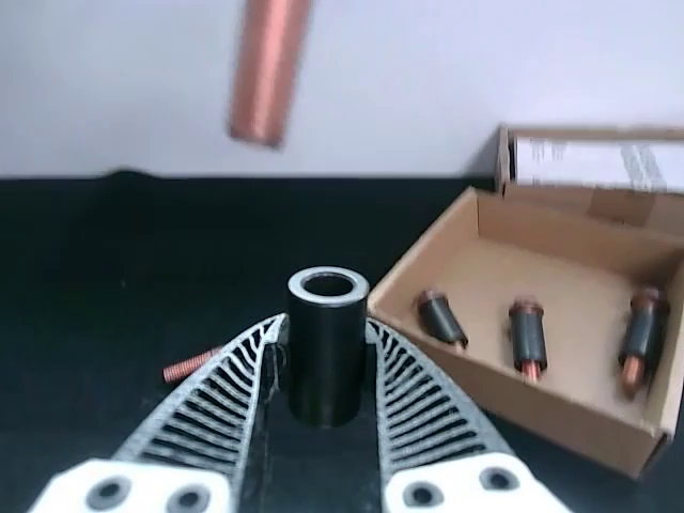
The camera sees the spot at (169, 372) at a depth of thirty centimetres.
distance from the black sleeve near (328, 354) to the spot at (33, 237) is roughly forty-four centimetres
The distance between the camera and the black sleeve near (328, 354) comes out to twelve centimetres.
